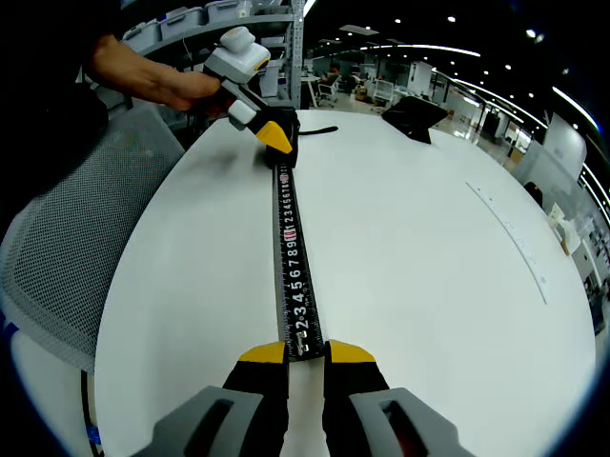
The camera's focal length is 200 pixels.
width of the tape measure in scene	24 millimetres.
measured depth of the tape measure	143 millimetres.
